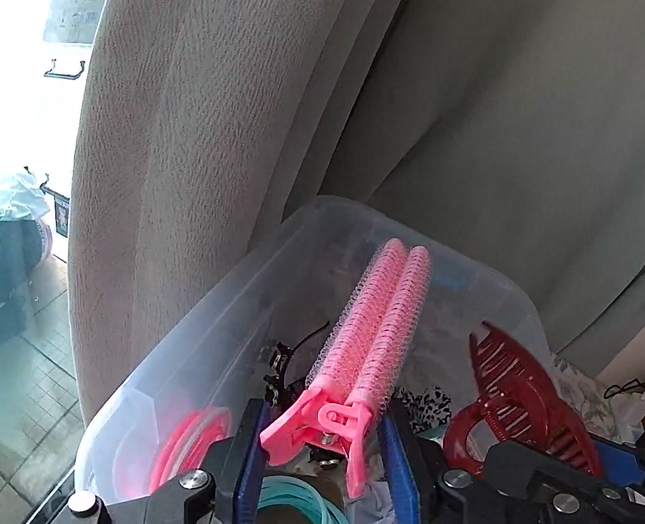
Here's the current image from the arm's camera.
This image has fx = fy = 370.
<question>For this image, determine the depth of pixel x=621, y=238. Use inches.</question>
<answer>15.4in</answer>
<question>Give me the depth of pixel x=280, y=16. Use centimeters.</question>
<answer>12.0cm</answer>
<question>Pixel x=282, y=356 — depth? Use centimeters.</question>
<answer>29.4cm</answer>
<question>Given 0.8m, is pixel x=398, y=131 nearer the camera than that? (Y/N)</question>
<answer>Y</answer>
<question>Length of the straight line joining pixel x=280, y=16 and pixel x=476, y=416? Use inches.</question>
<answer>6.7in</answer>
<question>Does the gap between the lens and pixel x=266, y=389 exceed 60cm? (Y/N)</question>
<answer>N</answer>
